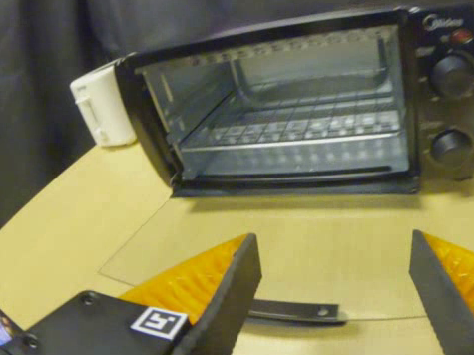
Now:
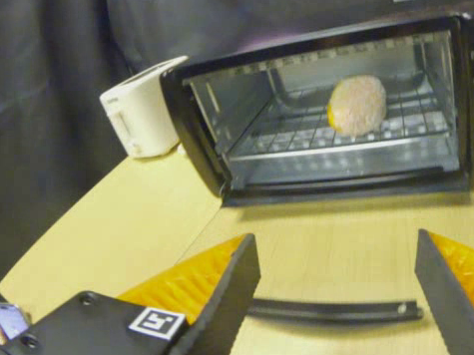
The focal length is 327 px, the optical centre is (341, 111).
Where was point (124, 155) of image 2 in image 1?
[92, 142]
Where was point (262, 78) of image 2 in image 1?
[224, 69]
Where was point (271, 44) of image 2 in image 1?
[223, 34]
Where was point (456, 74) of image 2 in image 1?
[404, 71]
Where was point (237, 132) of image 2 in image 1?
[191, 122]
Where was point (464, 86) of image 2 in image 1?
[412, 84]
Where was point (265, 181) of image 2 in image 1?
[217, 174]
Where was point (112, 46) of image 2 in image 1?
[90, 35]
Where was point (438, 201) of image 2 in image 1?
[386, 203]
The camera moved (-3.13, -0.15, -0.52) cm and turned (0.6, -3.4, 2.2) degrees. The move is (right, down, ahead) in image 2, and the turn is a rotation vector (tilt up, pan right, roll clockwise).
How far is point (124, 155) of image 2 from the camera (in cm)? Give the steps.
In image 1: (92, 142)
Lens distortion: too large to triangulate
Depth ≈ 85.7 cm
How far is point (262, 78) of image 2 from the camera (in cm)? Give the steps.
In image 1: (224, 69)
Lens distortion: too large to triangulate
Depth ≈ 47.2 cm
